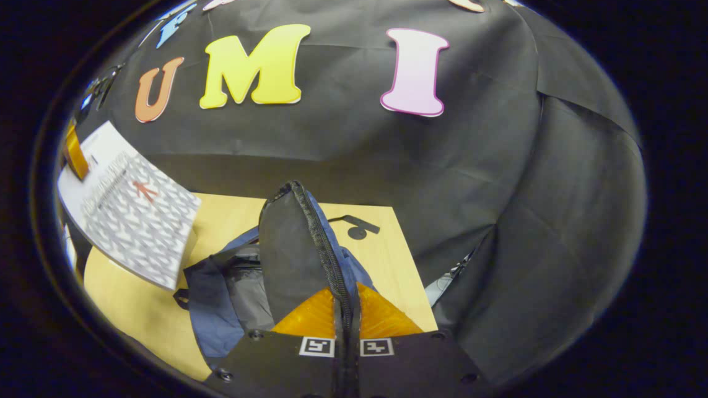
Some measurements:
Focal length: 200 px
The camera sees the wooden table at (386, 262) at a depth of 50.6 centimeters.
The camera sees pixel (237, 193) at a depth of 67.8 centimeters.
The camera sees pixel (251, 85) at a depth of 45.2 centimeters.
The camera sees pixel (199, 155) at a depth of 56.9 centimeters.
